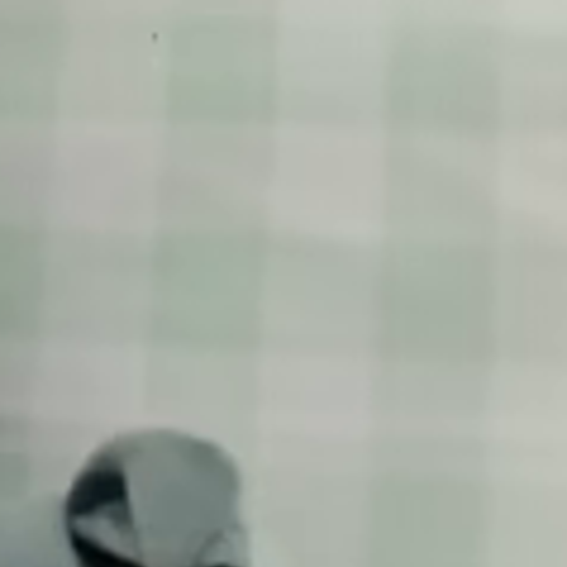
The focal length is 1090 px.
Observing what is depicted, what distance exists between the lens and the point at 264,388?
0.383 m

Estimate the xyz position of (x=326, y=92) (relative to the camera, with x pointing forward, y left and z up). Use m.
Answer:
(0.408, -0.015, 0.069)

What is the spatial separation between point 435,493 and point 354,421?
0.036m

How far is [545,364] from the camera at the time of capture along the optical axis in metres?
0.388

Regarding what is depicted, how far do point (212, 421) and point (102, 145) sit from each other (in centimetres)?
11.0

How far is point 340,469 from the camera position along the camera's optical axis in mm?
378

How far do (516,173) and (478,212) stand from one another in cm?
1.9

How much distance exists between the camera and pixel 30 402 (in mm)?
380

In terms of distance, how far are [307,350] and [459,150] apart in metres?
0.091

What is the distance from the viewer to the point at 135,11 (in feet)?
1.354

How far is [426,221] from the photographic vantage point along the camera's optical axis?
0.398m

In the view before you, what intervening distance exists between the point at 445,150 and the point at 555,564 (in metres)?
0.149

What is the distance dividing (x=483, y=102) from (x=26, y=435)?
0.203 meters

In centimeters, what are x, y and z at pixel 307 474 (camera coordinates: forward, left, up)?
(37.7, -0.8, -6.6)

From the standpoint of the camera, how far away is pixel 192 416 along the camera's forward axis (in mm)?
380

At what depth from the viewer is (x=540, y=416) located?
38.4cm

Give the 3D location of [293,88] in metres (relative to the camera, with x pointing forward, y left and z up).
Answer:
(0.408, -0.003, 0.071)

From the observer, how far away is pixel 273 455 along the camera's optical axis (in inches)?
14.89
